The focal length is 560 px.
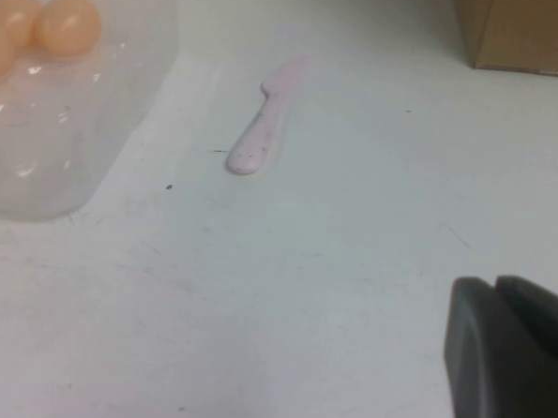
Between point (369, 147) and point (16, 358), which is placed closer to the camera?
point (16, 358)

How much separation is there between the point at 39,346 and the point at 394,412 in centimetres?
15.6

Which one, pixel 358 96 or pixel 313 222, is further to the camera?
pixel 358 96

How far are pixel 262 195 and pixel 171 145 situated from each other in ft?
0.256

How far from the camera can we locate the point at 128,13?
0.436 metres

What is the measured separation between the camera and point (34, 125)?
1.144 feet

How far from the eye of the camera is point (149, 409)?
0.228 m

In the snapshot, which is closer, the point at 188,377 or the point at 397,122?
the point at 188,377

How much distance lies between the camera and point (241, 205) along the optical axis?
1.063 feet

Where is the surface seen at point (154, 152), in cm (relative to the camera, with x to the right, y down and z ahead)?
(-8.0, -3.6, 36.3)

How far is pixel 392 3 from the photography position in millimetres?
526

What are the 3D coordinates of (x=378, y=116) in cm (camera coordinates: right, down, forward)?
(6.9, -6.4, 39.3)

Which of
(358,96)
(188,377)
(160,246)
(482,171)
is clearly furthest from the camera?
(358,96)

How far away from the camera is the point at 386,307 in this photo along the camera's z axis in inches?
10.58

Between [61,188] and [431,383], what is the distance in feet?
0.700

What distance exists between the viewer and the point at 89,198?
0.327 meters

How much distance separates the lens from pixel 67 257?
0.963 ft

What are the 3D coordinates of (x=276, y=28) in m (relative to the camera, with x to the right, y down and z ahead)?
(-0.002, -0.155, 0.486)

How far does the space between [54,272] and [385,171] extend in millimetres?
196

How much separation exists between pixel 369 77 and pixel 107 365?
28.9cm

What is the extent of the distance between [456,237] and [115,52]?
268mm

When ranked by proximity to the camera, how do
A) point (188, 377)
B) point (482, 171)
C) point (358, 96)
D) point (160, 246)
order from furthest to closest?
1. point (358, 96)
2. point (482, 171)
3. point (160, 246)
4. point (188, 377)

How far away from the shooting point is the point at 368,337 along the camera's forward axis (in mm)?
256
